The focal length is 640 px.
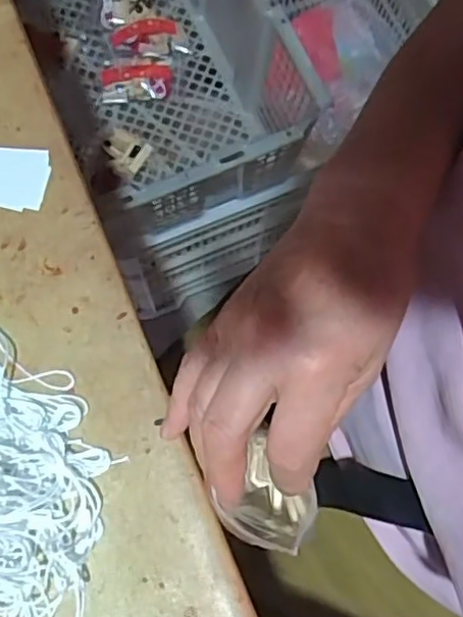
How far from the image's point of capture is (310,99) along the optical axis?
2.167 ft

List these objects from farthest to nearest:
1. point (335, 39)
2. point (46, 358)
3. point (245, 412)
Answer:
point (335, 39) > point (46, 358) > point (245, 412)

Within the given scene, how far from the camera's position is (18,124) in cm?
35.4

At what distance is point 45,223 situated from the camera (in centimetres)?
34.3

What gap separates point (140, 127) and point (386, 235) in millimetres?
589

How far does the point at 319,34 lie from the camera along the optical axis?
110.3 centimetres

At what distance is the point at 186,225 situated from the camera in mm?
788

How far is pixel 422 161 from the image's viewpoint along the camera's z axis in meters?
0.303

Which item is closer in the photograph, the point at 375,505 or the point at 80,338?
the point at 80,338

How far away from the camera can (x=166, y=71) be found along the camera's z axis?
2.646 feet

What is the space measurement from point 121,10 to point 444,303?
2.097ft

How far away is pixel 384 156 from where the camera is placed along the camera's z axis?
0.303m

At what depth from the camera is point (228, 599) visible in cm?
29.5

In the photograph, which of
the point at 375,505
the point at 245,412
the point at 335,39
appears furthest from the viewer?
the point at 335,39

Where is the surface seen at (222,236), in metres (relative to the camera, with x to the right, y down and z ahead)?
(-0.014, -0.100, 0.891)

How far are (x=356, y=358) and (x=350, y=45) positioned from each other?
94.9cm

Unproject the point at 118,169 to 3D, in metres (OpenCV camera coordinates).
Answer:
(-0.136, -0.165, 0.760)

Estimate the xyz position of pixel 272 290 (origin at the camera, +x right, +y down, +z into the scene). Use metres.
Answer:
(0.017, -0.008, 0.277)

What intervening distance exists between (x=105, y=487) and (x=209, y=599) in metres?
0.072

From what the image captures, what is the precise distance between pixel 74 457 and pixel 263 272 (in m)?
0.130

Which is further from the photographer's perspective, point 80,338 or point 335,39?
point 335,39

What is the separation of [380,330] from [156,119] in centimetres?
61.2

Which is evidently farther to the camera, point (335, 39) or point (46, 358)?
point (335, 39)
